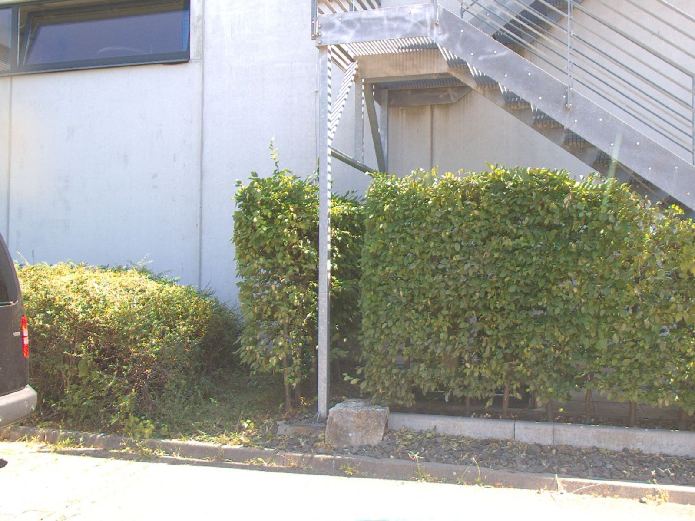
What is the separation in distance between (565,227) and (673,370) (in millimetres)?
1258

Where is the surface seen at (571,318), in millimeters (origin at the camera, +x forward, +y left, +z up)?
(5145, -1663, -408)

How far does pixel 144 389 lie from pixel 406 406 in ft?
7.60

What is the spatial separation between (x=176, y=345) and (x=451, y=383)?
2409 mm

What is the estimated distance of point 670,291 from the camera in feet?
16.2

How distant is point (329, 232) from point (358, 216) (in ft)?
2.42

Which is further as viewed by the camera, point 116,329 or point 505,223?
point 116,329

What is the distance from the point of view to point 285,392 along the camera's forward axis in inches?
252

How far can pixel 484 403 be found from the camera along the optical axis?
6182 mm

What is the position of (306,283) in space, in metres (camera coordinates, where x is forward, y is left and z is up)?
(5.98, 0.35, -0.18)

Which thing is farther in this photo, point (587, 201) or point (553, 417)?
point (553, 417)

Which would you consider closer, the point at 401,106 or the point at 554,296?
the point at 554,296

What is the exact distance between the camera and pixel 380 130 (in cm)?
736

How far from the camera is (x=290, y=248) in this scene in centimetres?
607

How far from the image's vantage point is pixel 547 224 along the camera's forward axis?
5.25 m

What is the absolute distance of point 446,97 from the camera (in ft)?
25.3

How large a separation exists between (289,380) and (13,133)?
5349 millimetres

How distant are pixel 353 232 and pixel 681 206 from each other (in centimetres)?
289

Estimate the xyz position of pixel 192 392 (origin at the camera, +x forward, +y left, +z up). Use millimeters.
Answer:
(6295, 1375, -1116)

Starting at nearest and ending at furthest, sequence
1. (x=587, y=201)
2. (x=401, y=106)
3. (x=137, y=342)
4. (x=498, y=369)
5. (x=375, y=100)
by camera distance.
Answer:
1. (x=587, y=201)
2. (x=498, y=369)
3. (x=137, y=342)
4. (x=375, y=100)
5. (x=401, y=106)

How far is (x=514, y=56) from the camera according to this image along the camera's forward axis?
5.34 meters

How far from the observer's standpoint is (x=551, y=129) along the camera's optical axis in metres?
6.25

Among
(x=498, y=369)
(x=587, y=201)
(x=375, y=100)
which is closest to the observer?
(x=587, y=201)
